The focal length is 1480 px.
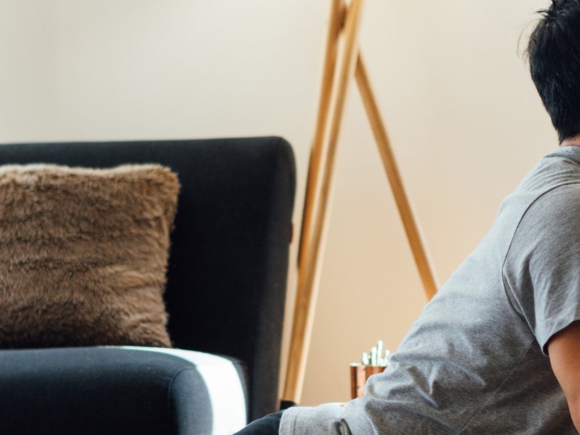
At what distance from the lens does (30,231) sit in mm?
3023

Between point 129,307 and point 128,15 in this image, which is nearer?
point 129,307

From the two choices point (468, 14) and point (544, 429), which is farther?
point (468, 14)

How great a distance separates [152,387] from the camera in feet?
7.83

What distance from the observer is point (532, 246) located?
174cm

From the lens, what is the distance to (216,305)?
305cm

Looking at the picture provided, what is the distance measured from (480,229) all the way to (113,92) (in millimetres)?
951

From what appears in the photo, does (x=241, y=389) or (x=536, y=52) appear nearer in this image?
(x=536, y=52)

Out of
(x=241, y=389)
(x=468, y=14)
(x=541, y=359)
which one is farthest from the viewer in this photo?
(x=468, y=14)

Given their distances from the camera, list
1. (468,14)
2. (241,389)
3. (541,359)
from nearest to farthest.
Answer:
(541,359), (241,389), (468,14)

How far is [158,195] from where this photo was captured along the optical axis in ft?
10.2

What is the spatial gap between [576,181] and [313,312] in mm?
1568

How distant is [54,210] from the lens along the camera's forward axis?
3.05 metres

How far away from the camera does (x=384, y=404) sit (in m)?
1.84

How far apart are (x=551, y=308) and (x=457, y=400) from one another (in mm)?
195

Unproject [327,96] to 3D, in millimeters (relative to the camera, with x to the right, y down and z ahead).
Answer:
(79, -258, 3159)

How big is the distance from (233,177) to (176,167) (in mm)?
141

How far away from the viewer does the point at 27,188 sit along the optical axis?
10.1 feet

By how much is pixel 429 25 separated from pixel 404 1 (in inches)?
3.3

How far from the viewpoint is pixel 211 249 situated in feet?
10.2

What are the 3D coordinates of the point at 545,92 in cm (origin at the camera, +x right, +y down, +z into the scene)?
(34, -16, 194)

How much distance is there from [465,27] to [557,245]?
177 cm

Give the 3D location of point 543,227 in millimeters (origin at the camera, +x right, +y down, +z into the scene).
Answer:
(297, 11, 1733)
